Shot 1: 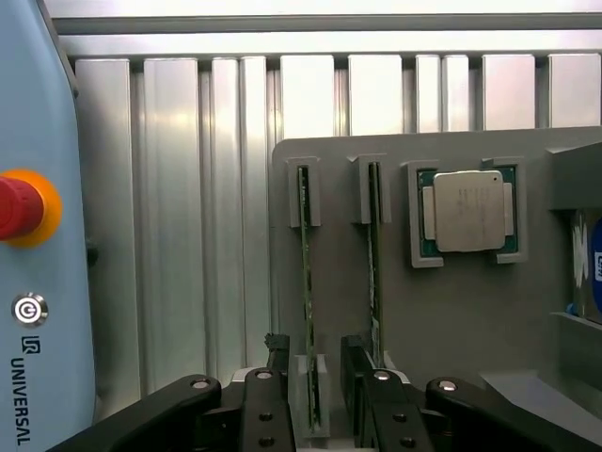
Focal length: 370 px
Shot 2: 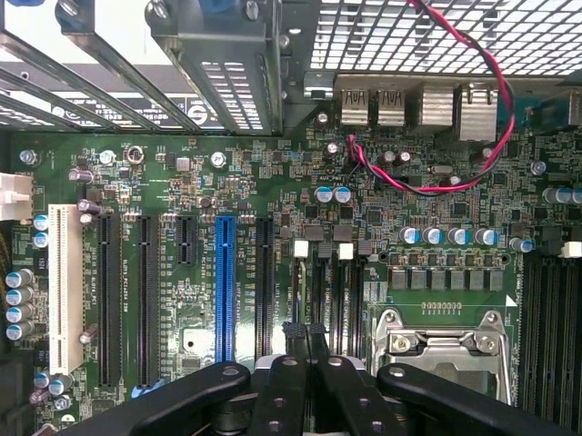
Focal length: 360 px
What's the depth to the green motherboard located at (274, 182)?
Estimated at 18.9 cm.
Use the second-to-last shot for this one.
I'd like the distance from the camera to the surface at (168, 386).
Approximately 9.7 cm.
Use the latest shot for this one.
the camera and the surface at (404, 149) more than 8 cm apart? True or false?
True.
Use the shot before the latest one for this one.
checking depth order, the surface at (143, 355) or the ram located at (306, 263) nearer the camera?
Closer: the ram located at (306, 263)
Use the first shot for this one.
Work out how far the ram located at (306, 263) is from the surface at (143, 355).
Around 11.6 cm, point to point.
